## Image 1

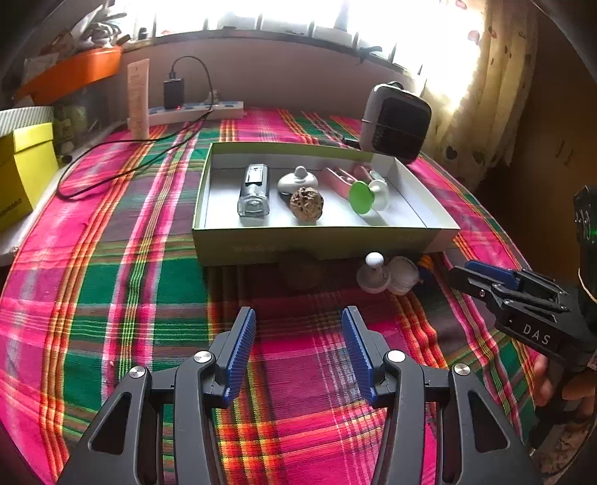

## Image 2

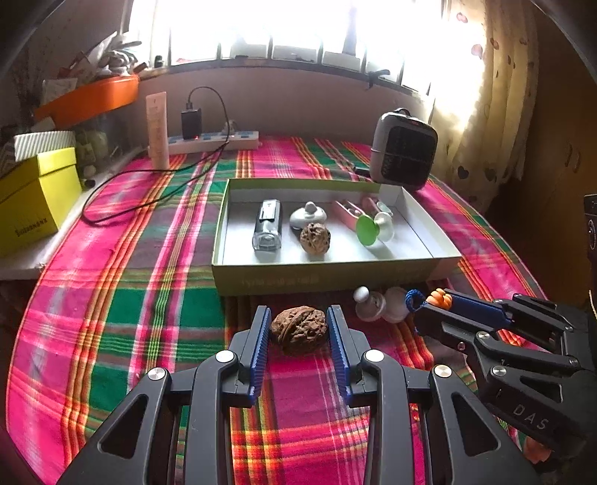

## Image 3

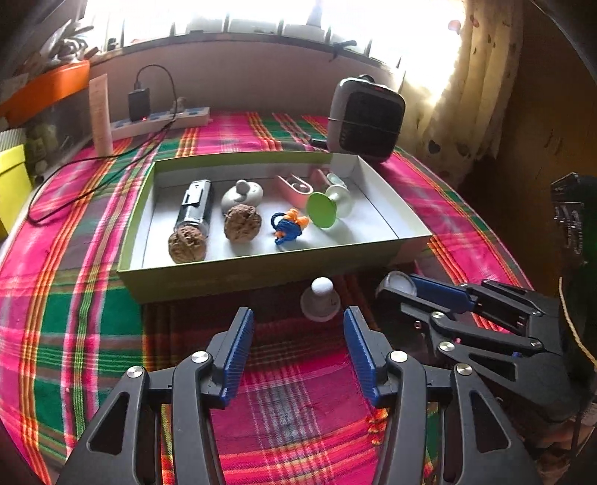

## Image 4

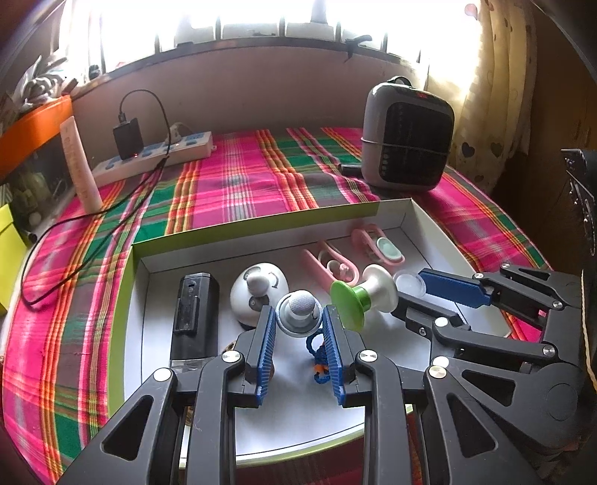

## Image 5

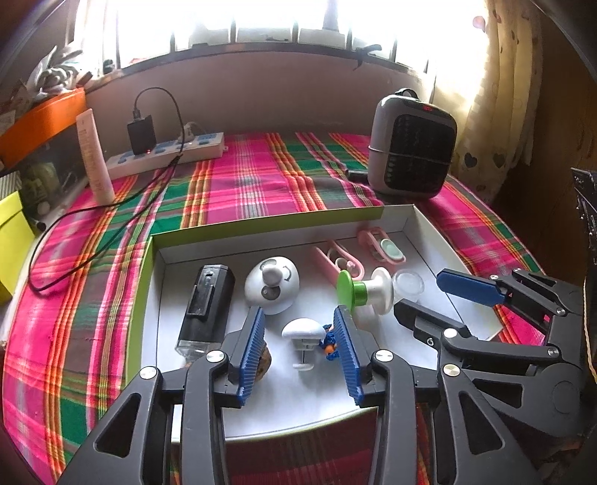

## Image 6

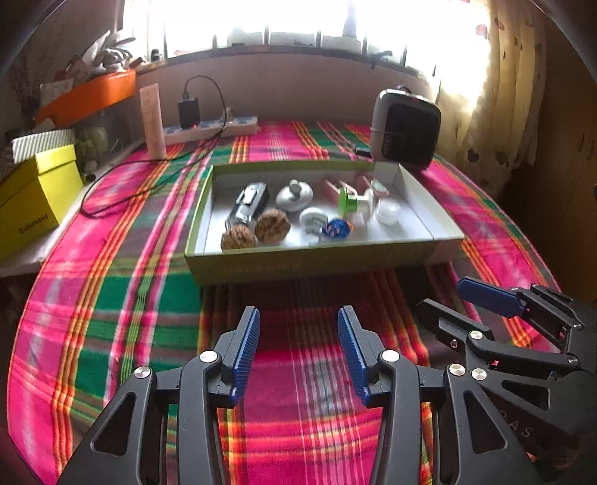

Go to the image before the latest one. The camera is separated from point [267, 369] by 123 mm.
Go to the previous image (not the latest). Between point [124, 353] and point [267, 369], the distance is 109 mm.
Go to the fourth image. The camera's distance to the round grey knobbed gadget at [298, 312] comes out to 105 mm.
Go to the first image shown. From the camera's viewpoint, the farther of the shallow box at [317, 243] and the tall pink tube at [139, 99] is the tall pink tube.
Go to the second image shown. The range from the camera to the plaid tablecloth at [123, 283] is 170 mm.
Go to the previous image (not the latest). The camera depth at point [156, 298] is 144 mm.
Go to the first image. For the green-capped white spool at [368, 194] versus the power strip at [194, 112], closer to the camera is the green-capped white spool.
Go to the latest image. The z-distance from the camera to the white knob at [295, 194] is 225 mm.
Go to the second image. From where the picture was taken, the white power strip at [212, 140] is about 415 mm away.
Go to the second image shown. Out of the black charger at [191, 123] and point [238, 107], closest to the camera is the black charger at [191, 123].
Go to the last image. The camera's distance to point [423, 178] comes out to 339 mm.
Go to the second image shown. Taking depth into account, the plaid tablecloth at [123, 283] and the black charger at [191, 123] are 390 mm apart.
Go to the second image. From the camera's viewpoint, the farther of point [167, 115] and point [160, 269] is point [167, 115].
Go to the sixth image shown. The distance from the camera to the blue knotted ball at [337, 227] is 200 mm.
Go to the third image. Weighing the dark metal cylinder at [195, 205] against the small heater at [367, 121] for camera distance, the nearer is the dark metal cylinder.
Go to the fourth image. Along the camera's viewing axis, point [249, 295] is 133 mm out.
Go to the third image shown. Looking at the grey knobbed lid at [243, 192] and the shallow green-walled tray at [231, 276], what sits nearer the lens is the shallow green-walled tray.
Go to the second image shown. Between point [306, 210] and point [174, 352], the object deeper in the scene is point [306, 210].
